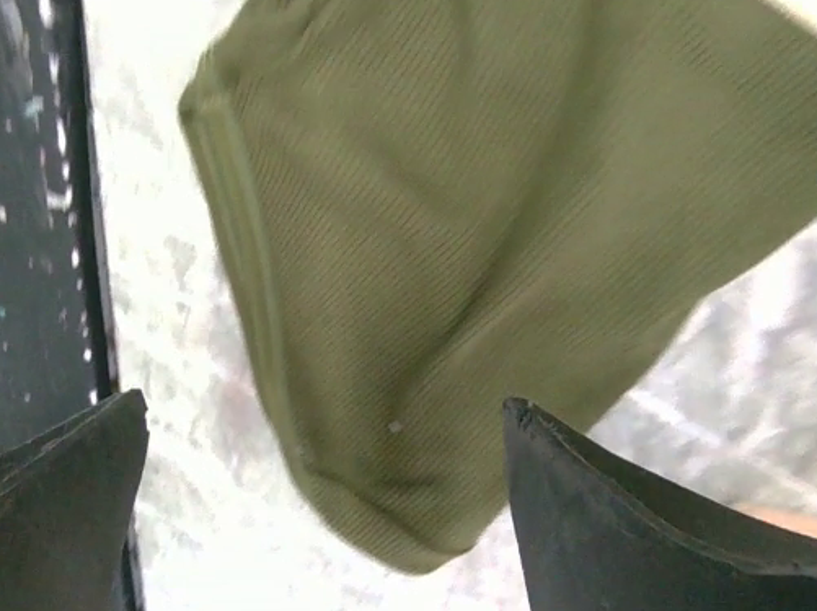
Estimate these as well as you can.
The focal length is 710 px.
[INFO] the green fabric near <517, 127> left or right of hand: right
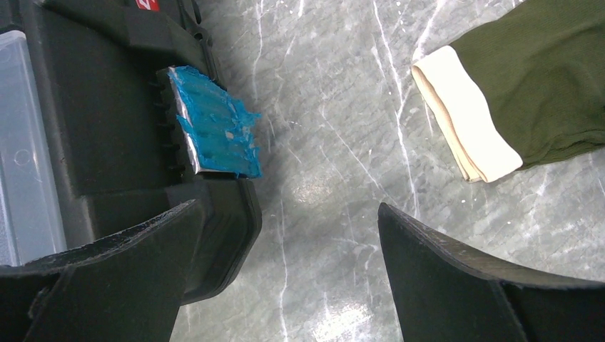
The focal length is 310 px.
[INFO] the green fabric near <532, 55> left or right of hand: right
